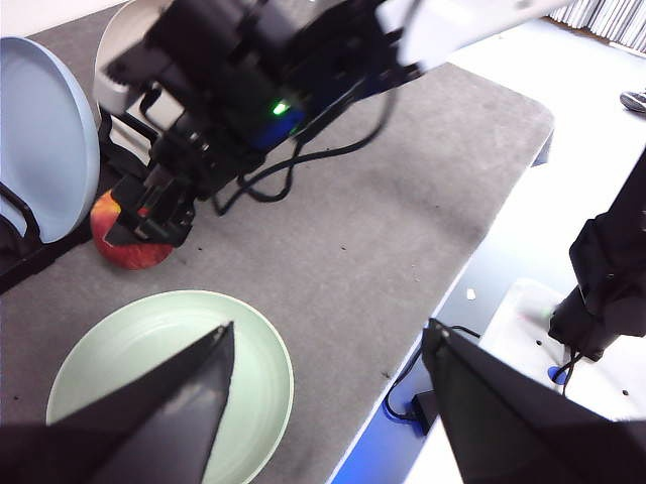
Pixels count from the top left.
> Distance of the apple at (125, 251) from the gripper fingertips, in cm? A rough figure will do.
roughly 36 centimetres
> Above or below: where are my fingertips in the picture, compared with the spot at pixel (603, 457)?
above
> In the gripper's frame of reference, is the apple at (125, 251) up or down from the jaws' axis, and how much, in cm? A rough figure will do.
9 centimetres down
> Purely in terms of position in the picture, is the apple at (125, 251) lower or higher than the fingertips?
higher
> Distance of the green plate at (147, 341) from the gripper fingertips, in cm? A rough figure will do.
roughly 36 centimetres
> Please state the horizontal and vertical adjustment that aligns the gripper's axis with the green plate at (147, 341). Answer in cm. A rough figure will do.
17 centimetres to the left, 17 centimetres down
